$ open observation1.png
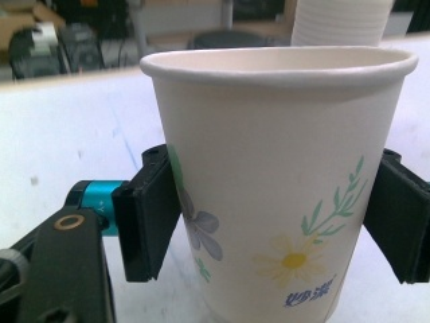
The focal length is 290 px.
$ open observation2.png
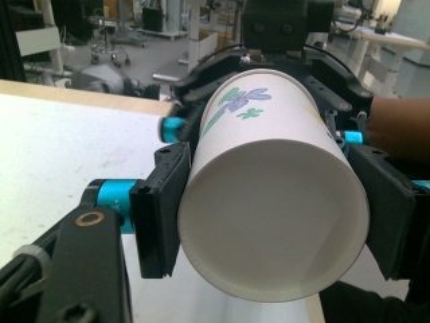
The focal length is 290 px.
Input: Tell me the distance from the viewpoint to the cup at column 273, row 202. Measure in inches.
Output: The depth is 2.9 inches.
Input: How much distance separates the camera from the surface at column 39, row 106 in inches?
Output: 18.8 inches.
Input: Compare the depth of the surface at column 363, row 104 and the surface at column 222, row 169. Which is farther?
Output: The surface at column 363, row 104 lies farther out.
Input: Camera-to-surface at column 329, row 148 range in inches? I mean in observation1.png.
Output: Maybe 2.4 inches.
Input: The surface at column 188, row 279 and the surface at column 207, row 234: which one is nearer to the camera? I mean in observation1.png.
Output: The surface at column 207, row 234 is nearer.
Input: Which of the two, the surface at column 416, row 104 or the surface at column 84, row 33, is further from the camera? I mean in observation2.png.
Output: The surface at column 84, row 33 is the more distant one.
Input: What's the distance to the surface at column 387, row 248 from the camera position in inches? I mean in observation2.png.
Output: I'd estimate 2.8 inches.
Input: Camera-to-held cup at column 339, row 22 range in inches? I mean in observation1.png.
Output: The held cup at column 339, row 22 sits about 8.0 inches away.
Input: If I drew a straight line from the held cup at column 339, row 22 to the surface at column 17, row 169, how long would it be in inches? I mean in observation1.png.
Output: About 9.7 inches.
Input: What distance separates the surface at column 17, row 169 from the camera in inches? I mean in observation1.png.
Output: Depth: 8.1 inches.
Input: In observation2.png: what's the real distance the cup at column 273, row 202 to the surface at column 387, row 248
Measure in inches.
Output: roughly 1.3 inches
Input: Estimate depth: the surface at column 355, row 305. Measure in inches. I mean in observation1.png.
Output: It's about 5.1 inches away.
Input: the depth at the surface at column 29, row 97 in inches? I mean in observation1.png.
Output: Roughly 11.4 inches from the viewpoint.
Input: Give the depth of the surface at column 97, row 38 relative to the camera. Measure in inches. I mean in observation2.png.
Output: The camera is 152.7 inches from the surface at column 97, row 38.
